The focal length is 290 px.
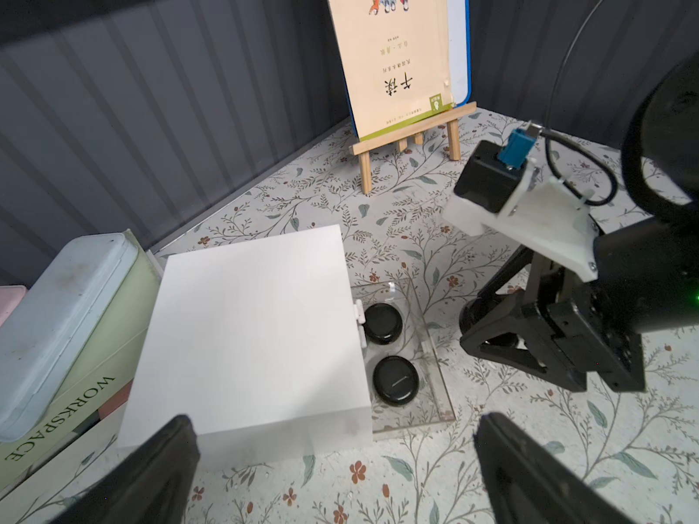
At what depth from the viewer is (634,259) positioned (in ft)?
0.521

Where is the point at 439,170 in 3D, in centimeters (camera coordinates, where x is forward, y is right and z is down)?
(54.1, 16.0, -15.5)

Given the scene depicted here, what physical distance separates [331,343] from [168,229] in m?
0.456

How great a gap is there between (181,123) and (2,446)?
0.415 metres

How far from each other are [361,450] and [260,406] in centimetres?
15.7

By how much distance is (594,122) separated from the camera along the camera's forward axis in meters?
0.583

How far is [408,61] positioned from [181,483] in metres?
0.502

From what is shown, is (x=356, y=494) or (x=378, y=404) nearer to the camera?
(x=356, y=494)

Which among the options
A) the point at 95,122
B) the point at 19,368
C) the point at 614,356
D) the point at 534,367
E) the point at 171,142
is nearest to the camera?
the point at 614,356

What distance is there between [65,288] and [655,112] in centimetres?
44.0

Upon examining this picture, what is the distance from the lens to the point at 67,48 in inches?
12.73

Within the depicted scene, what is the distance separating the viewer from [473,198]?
0.184m

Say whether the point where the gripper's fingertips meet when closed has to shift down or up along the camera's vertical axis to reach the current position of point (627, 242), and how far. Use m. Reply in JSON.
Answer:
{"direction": "up", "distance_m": 0.060}

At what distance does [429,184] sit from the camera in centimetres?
52.0

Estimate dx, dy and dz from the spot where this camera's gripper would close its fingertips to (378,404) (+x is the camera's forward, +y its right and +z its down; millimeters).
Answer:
(226, 35, 94)

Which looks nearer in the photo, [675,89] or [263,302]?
[675,89]

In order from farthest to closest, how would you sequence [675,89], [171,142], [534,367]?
[171,142] → [534,367] → [675,89]

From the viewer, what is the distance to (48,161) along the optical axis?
35.6cm

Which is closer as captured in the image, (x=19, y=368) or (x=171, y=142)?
(x=19, y=368)

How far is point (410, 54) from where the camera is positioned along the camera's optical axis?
16.98 inches

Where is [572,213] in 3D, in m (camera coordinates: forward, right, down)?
(0.185, 0.133, -0.028)

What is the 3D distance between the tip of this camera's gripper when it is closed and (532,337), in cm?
14.9

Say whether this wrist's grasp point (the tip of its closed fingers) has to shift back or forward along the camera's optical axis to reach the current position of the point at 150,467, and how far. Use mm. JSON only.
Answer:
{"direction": "back", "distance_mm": 25}

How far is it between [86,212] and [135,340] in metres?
0.262

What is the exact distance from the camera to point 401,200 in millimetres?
502

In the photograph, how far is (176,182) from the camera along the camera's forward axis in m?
0.490

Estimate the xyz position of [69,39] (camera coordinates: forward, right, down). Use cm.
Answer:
(32.1, -32.3, -23.9)
